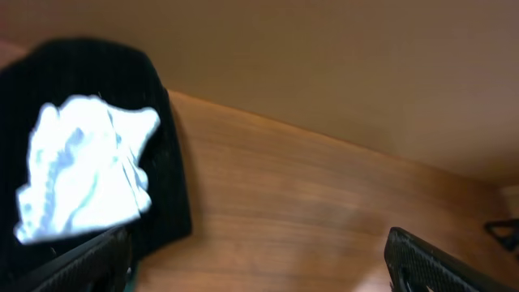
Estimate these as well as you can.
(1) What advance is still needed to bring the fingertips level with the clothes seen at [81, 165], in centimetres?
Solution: 16.5 centimetres
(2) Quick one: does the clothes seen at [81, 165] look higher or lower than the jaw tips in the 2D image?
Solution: higher
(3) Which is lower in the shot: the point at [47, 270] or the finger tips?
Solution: the point at [47, 270]
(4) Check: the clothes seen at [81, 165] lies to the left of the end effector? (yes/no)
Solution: yes
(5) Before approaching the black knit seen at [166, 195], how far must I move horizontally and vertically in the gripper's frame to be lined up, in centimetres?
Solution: left by 11.5 centimetres; down by 12.5 centimetres
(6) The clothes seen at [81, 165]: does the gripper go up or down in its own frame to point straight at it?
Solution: down
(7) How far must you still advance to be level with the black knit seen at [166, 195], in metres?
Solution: 0.196 metres
